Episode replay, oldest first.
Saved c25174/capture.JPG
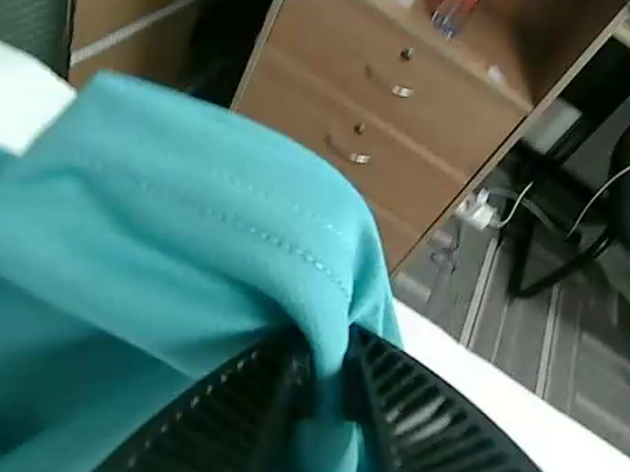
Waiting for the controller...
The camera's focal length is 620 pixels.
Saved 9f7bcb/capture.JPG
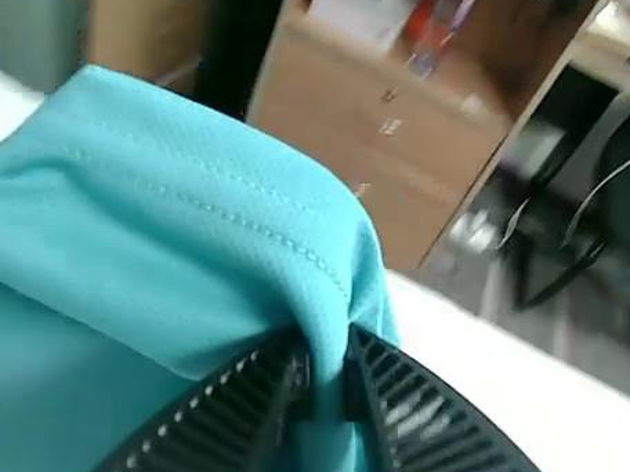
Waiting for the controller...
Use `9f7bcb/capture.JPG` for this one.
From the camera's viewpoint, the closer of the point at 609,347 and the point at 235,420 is the point at 235,420.
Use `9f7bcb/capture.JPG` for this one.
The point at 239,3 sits 7 feet from the camera.
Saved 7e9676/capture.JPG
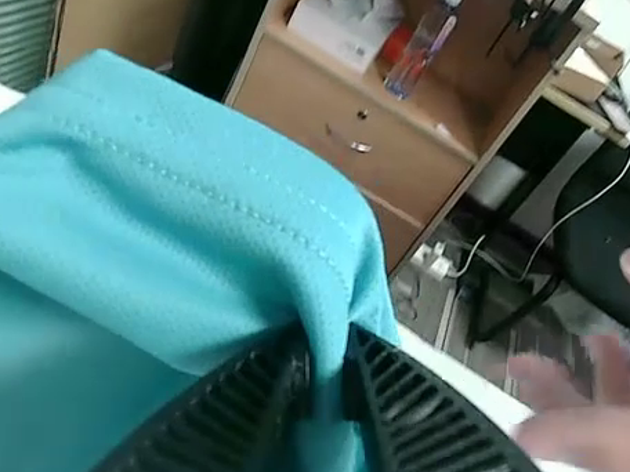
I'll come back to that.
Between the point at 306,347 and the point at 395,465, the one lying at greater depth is the point at 306,347.
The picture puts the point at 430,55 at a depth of 4 feet.
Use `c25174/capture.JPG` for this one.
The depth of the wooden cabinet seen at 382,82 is 4 feet.
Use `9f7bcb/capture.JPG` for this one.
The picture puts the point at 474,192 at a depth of 4 feet.
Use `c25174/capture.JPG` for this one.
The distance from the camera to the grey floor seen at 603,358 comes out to 6 feet.
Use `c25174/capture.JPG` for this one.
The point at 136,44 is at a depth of 5 feet.
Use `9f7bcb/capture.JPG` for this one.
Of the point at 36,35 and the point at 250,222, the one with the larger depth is the point at 36,35.
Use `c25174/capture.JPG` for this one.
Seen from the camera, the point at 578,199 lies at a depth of 7 feet.
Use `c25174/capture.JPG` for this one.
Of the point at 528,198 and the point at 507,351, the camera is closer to the point at 507,351.
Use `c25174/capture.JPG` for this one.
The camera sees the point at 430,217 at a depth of 4 feet.
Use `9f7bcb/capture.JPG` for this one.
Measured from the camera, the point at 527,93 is 4 feet away.
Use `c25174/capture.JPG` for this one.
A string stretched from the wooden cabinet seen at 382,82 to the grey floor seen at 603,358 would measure 3 feet.
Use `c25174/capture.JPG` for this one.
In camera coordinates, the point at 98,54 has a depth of 5 feet.
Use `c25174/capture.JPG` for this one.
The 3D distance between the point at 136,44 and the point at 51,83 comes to 4 feet.
